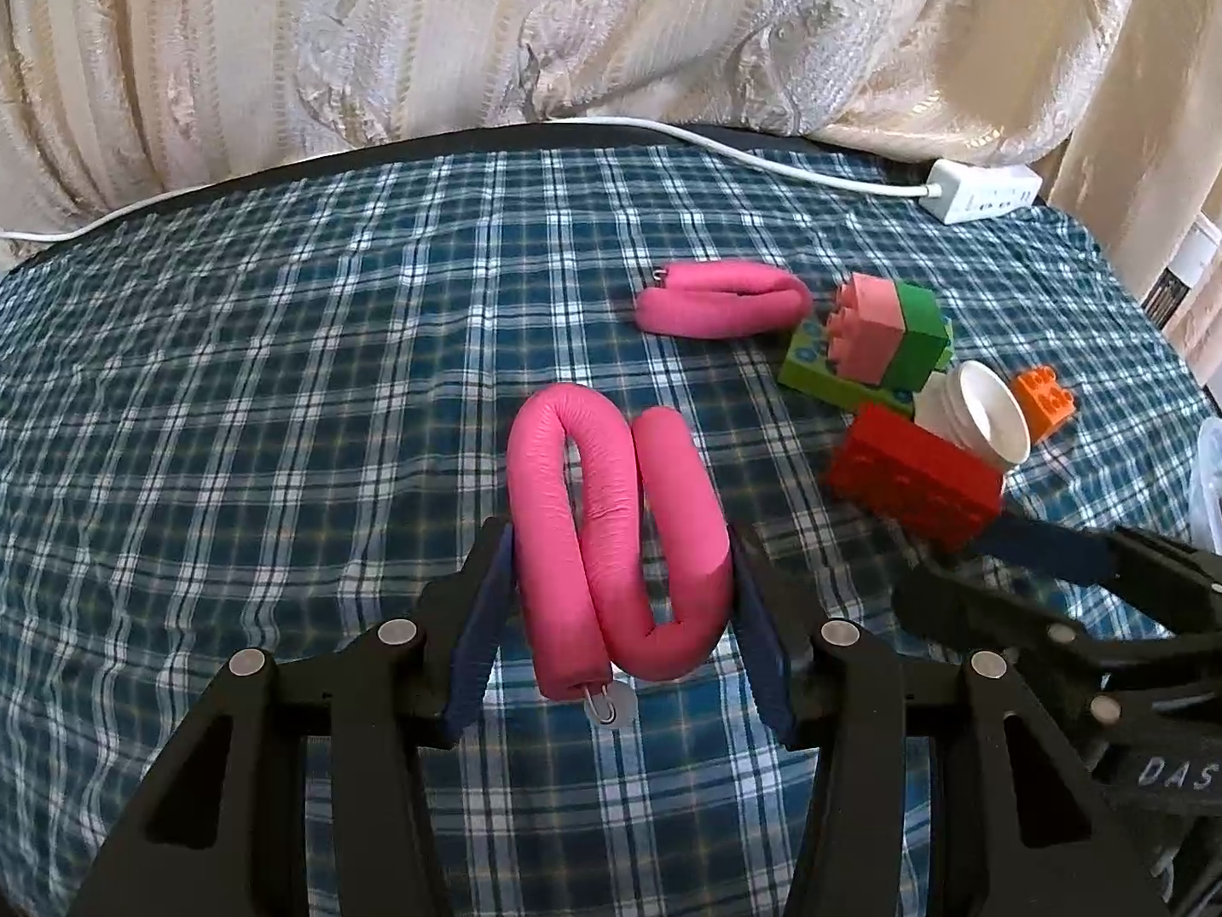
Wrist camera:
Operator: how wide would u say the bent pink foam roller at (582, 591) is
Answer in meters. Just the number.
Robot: 0.045
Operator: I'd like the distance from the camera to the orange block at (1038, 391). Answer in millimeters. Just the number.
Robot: 199
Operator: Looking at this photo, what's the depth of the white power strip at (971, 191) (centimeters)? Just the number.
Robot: 31.5
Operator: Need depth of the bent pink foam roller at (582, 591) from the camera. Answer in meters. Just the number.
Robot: 0.101
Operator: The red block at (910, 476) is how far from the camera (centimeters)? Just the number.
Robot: 15.5
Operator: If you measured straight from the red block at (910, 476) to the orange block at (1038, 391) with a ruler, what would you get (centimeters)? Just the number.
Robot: 12.3
